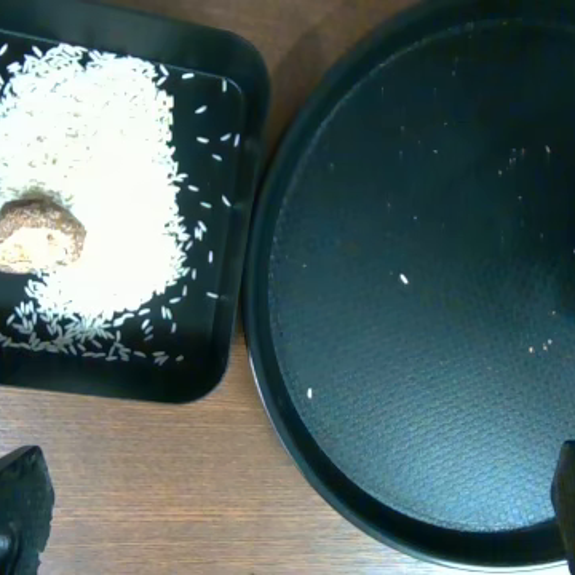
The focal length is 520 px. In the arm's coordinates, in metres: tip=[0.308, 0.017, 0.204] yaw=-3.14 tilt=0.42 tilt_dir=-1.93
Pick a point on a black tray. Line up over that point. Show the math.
Black tray: pixel (467, 178)
Spot straight below the gripper: (249, 325)
Offset right in the image ≈ 0.134 m
Offset up in the image ≈ 0.089 m
Image right, in the arm's axes = (cos(yaw), sin(yaw)) = (cos(-3.14), sin(-3.14)) = (-1.000, -0.002)
Image up, in the arm's axes = (-sin(yaw), cos(yaw)) = (0.002, -1.000)
Move = offset right × image right + offset up × image up = 0.134 × (-1.000, -0.002) + 0.089 × (0.002, -1.000) = (-0.134, -0.089) m
Goal = tip + move = (0.308, 0.017) + (-0.134, -0.089) = (0.174, -0.072) m
Distance to move = √((-0.134)² + (-0.089)²) = 0.161 m
Lined up already (within 0.02 m)? 0.161 ≥ 0.02, so no
